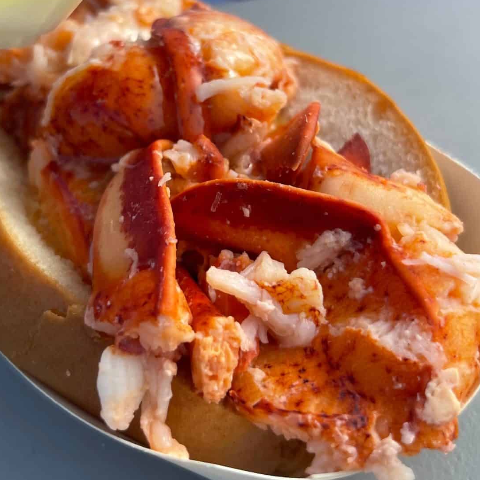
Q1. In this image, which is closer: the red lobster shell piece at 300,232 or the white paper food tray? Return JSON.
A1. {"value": "red lobster shell piece"}

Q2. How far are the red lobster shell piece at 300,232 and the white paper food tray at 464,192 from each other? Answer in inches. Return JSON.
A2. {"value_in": 2.0}

